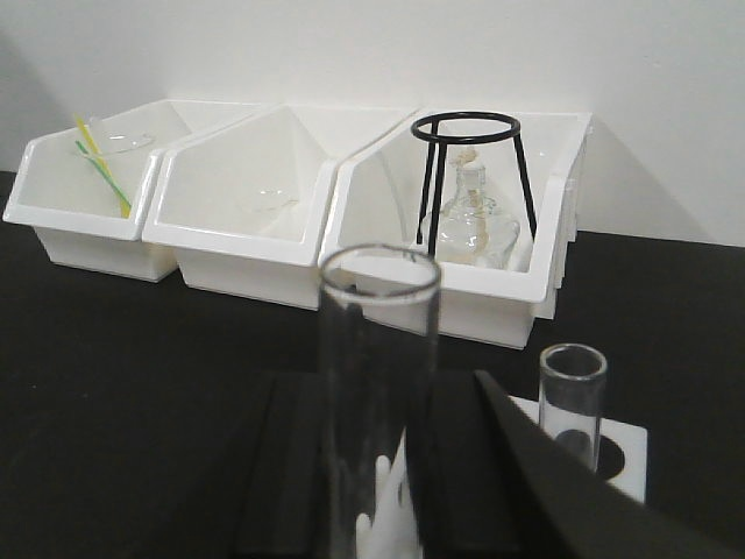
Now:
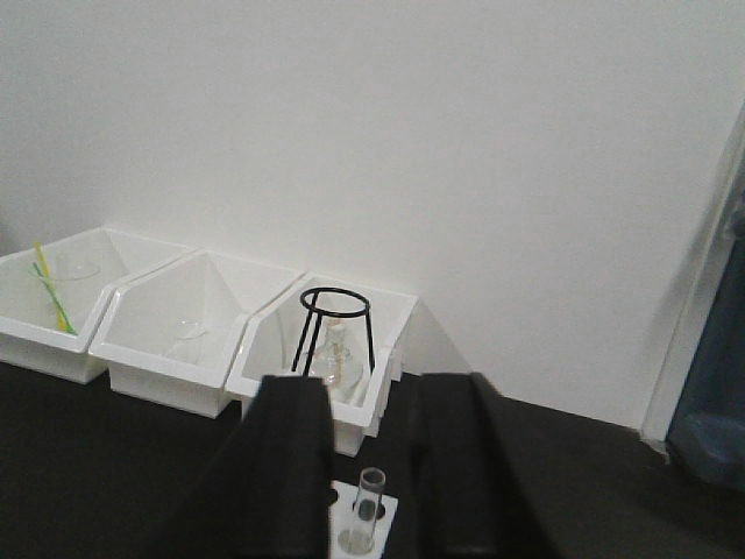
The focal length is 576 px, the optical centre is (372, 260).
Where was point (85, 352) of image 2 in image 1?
[139, 238]
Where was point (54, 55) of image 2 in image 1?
out of view
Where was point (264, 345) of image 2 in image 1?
[369, 203]
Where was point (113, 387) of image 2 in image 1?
[188, 281]
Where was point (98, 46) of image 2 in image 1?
out of view
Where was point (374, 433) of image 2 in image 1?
[549, 314]
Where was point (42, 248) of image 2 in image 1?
[86, 124]
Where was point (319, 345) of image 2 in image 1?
[449, 196]
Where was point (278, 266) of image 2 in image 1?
[382, 106]
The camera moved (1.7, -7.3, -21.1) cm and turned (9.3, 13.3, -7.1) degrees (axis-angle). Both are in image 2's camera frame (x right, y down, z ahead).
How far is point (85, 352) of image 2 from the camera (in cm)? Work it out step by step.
Match in image 1: (139, 238)
Lens distortion: small
Without the rotation = (139, 238) rotated by (-9.3, -13.3, 7.1) degrees = (-38, 294)
Shift in x = -38 - 85 = -123 px
Pixels from centre = -38 - 372 = -410 px
Depth = (focal length × move right - pixels from centre × move ahead) / shift = (576 × 1.7 - (-410) × (-21.1)) / (-123) = (979.2 - 8651) / (-123) = -7671.8 / (-123) = 62.4 cm
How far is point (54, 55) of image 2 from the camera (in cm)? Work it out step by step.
Match in image 1: out of view, so can't triangulate
Depth by eye ≈ 79.3 cm
